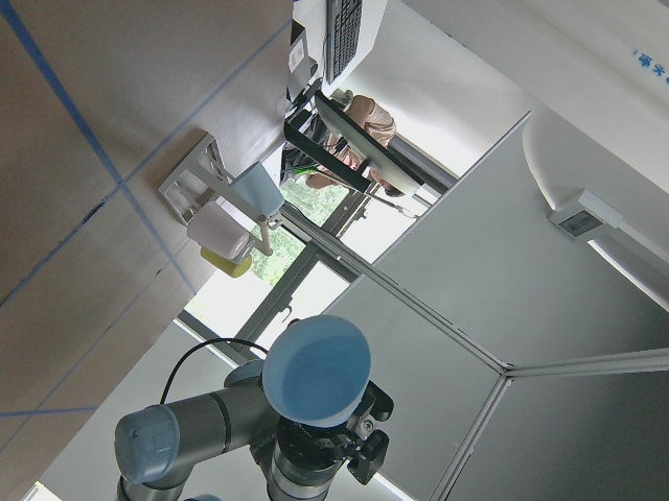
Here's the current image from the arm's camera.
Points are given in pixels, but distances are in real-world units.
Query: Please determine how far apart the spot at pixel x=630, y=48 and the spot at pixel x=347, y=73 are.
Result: The distance is about 131.3 cm.
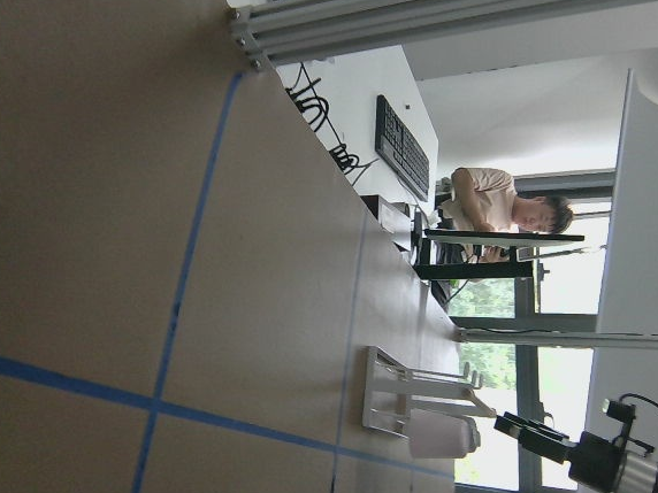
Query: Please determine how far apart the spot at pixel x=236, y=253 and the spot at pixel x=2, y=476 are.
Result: The distance is about 30.7 cm.
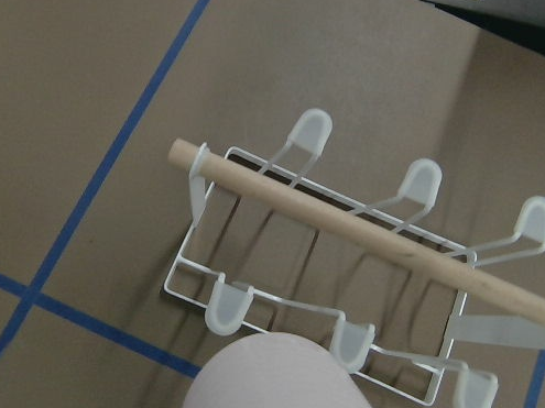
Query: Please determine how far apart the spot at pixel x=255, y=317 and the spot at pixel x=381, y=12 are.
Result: The distance is about 31.0 cm.
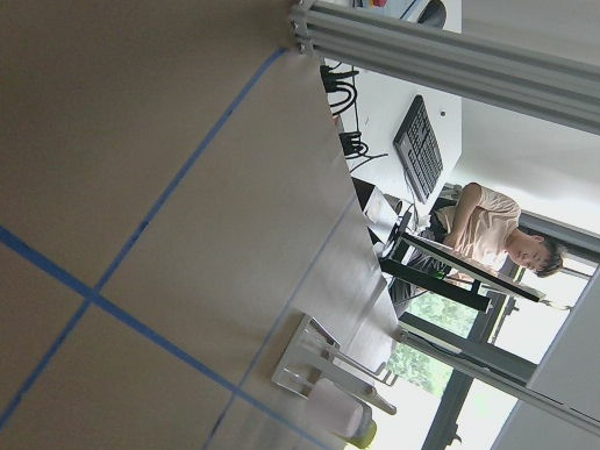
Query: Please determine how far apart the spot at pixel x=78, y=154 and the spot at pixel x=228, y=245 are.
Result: The distance is about 27.4 cm.
